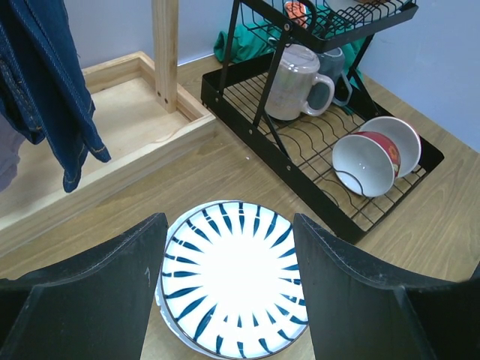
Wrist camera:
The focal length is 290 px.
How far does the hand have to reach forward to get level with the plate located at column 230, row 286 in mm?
56
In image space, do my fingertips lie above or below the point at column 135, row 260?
above
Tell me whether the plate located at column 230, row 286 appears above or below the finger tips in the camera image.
below
